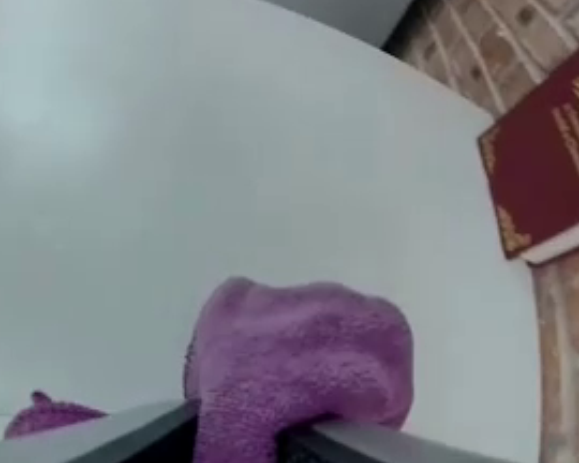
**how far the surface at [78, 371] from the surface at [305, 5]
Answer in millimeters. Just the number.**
740

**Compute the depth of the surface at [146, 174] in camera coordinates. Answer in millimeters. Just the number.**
181

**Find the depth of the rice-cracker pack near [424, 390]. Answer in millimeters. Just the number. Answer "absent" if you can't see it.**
absent

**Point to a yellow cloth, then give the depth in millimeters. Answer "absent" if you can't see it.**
absent

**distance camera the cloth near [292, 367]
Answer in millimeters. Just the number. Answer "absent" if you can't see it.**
93

